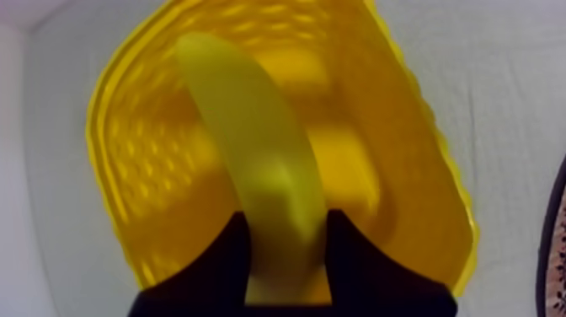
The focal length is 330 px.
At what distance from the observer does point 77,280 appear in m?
0.323

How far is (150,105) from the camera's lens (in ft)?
0.699

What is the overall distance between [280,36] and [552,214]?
0.274m

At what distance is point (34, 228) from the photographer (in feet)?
1.132

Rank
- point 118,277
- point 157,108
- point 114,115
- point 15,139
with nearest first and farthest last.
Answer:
1. point 114,115
2. point 157,108
3. point 118,277
4. point 15,139

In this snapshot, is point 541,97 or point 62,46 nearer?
point 541,97

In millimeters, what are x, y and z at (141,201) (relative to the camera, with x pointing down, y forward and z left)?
(29, 213, 99)

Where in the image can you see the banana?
(253, 169)

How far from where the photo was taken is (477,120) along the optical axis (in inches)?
9.11

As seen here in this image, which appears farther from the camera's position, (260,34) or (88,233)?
(88,233)

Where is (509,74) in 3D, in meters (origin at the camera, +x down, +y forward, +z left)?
(-0.074, 0.223, -0.195)

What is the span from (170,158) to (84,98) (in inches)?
6.94

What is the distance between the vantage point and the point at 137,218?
0.207 metres

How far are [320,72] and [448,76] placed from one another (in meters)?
0.108

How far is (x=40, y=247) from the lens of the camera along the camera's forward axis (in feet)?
1.122

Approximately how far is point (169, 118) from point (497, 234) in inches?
11.03

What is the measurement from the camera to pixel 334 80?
236 millimetres

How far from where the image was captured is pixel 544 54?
0.212m
